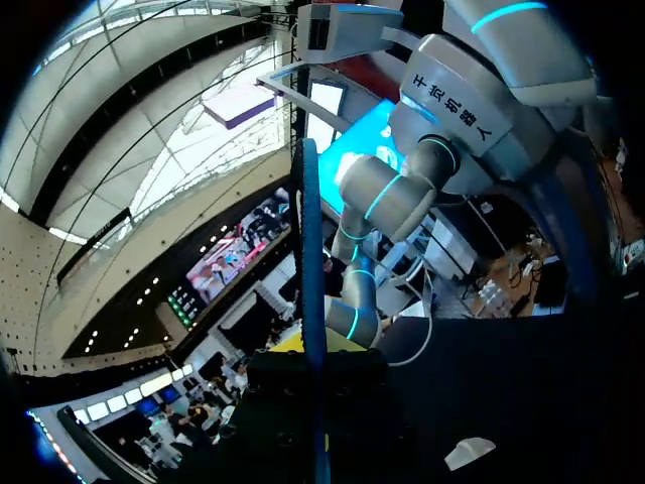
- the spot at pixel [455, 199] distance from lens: 5.3 ft
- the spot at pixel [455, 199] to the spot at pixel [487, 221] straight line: 1.3 ft
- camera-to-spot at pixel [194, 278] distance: 19.4 ft
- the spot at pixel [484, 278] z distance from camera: 5.4 ft
